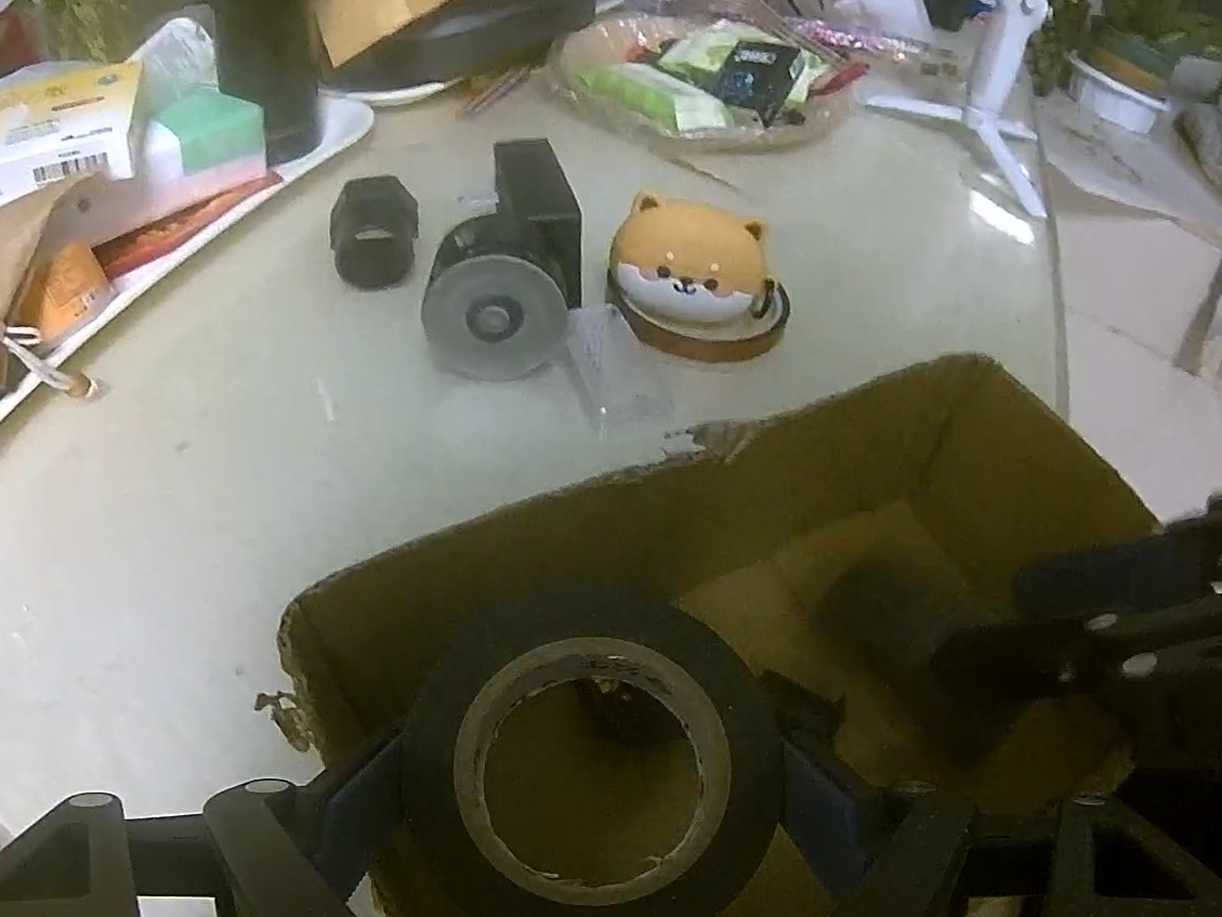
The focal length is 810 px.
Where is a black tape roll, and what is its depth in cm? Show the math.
Pixel: (573, 632)
Endpoints: (414, 836), (768, 709)
Apparent size = √((768 − 414)² + (836 − 709)²) = 376 px
True size ≈ 6.8 cm
Depth = focal length × true size ÷ apparent size = 810 × 6.8 ÷ 376 = 14.6 cm
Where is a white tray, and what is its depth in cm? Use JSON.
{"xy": [343, 129], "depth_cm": 46.2}
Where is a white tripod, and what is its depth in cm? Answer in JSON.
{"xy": [993, 70], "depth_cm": 49.2}
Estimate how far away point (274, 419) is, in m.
0.313
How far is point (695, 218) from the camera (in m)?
0.326
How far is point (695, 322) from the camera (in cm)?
34.7
